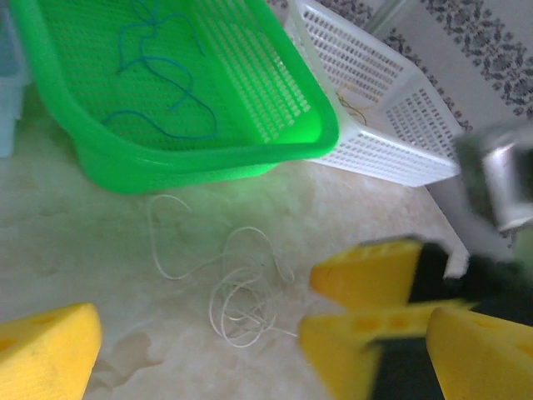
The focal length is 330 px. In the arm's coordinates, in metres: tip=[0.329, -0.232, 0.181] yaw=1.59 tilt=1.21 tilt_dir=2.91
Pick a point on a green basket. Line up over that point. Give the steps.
Green basket: at (275, 117)
Where the gripper would land: (115, 397)
Error right in the image ≈ 0.087 m
Error up in the image ≈ 0.283 m
Image right, in the arm's axes = (cos(yaw), sin(yaw)) = (cos(1.59), sin(1.59)) = (-0.019, 1.000)
Image up, in the arm's axes = (-sin(yaw), cos(yaw)) = (-1.000, -0.019)
Move = error right * image right + error up * image up = 0.087 * (-0.019, 1.000) + 0.283 * (-1.000, -0.019) = (-0.285, 0.082) m
Goal = tip + move = (0.329, -0.232) + (-0.285, 0.082) = (0.044, -0.150) m
Length of the move = sqrt((-0.285)^2 + 0.082^2) = 0.297 m
Lined up already (within 0.02 m)? 0.297 >= 0.02, so no
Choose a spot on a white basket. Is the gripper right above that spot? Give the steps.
White basket: at (402, 146)
Where the gripper would land: (115, 397)
Error right in the image ≈ 0.222 m
Error up in the image ≈ 0.258 m
Image right, in the arm's axes = (cos(yaw), sin(yaw)) = (cos(1.59), sin(1.59)) = (-0.019, 1.000)
Image up, in the arm's axes = (-sin(yaw), cos(yaw)) = (-1.000, -0.019)
Move = error right * image right + error up * image up = 0.222 * (-0.019, 1.000) + 0.258 * (-1.000, -0.019) = (-0.262, 0.217) m
Goal = tip + move = (0.329, -0.232) + (-0.262, 0.217) = (0.067, -0.015) m
Length of the move = sqrt((-0.262)^2 + 0.217^2) = 0.340 m
Lined up (within 0.02 m)? 0.340 >= 0.02, so no
